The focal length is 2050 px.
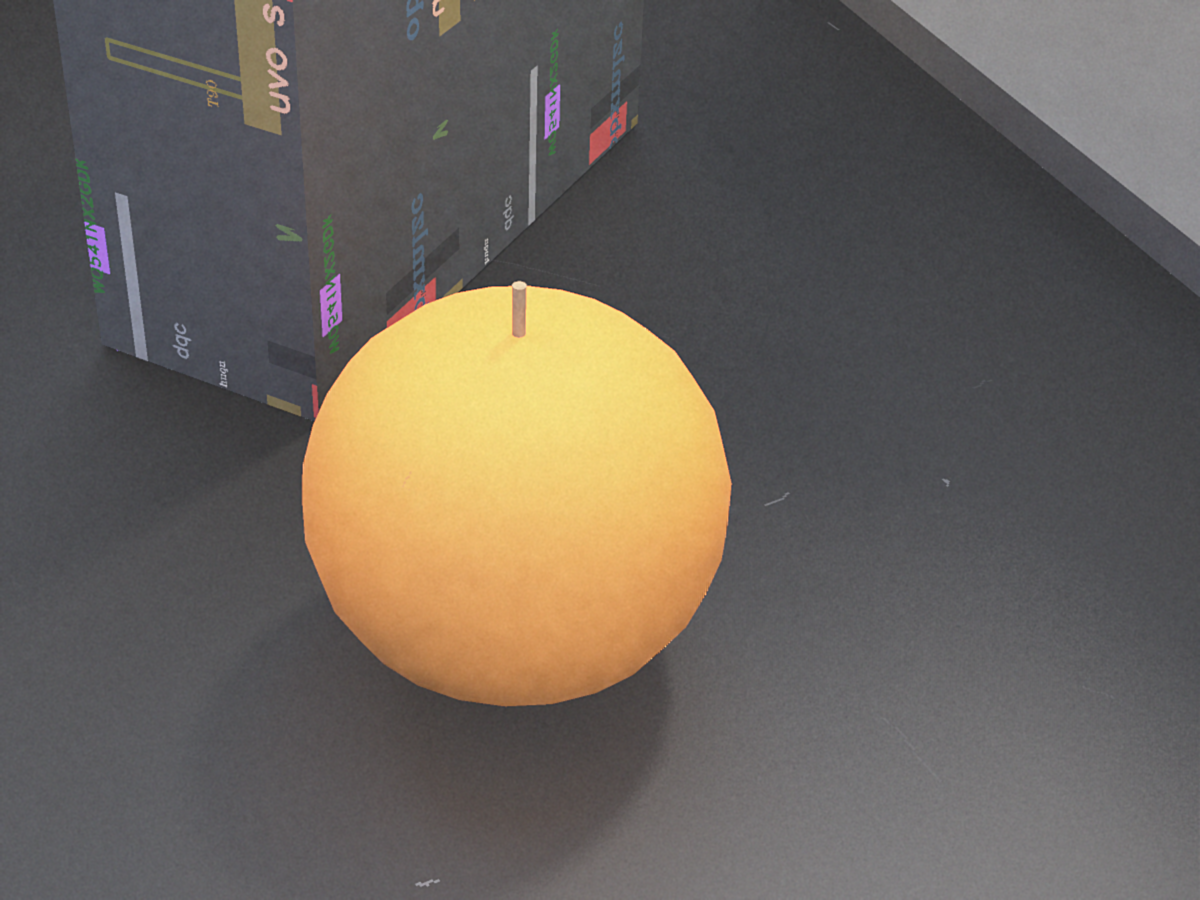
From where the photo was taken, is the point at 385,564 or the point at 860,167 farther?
the point at 860,167

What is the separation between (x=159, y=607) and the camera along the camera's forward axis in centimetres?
41.2

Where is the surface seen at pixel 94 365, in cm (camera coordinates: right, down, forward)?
(-11.7, -2.0, 47.6)

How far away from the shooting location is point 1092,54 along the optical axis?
59.0 centimetres

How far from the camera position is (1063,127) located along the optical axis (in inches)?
21.85

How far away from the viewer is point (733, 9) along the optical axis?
0.633 metres

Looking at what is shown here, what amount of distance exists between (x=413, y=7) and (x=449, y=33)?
19 mm

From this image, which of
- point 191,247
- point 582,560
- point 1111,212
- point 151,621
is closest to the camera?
point 582,560

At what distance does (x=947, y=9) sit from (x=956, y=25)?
0.010 m

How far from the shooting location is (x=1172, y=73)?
1.910ft

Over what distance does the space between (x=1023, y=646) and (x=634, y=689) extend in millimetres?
80

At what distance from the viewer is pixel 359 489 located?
35.6cm

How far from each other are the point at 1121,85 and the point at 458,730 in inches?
11.75

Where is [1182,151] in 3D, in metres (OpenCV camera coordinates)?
(0.155, -0.080, 0.547)

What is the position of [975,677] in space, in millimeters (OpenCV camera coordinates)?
(74, 45, 404)

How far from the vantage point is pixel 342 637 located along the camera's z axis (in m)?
0.407

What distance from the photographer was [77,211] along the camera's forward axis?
0.528 metres

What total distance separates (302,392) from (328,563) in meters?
0.098

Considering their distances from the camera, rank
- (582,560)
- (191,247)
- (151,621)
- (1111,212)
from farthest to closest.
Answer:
(1111,212) > (191,247) > (151,621) > (582,560)

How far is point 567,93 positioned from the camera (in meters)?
0.525

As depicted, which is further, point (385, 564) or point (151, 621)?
point (151, 621)

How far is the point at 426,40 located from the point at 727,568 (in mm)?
133

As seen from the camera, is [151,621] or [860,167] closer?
[151,621]
